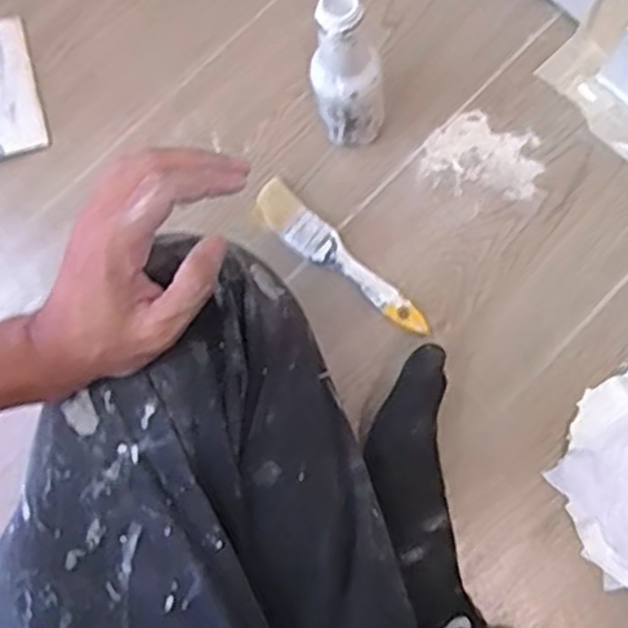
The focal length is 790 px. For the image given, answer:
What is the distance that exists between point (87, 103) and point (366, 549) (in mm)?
449

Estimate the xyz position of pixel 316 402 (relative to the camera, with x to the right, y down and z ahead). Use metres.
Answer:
(0.002, 0.056, 0.515)

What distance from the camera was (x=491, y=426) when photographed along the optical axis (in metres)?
0.634

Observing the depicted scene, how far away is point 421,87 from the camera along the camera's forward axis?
0.680m

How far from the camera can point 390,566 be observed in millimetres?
521

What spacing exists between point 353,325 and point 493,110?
224mm

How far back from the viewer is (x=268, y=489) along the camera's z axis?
1.592 ft

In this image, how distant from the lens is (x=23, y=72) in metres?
0.698

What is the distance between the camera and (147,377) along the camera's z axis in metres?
0.465

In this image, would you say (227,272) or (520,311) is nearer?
(227,272)

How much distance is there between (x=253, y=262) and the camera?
1.684 feet

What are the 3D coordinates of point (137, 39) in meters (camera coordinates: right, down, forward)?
(-0.162, -0.251, 0.706)

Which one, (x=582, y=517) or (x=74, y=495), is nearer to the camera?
(x=74, y=495)

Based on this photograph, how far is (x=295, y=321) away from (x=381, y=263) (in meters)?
0.167

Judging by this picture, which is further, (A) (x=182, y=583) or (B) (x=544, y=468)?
(B) (x=544, y=468)

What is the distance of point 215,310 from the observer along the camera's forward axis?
1.565ft

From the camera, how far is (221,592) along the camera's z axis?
455 millimetres

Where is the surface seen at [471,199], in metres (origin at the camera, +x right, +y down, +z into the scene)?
(0.134, -0.098, 0.661)

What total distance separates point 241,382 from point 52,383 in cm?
10.5

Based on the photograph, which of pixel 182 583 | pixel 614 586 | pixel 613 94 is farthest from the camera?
pixel 613 94

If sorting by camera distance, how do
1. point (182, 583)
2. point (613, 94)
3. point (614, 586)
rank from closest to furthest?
point (182, 583)
point (614, 586)
point (613, 94)

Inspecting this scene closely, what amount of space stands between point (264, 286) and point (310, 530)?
151 millimetres

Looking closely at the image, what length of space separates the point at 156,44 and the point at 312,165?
18.4 cm
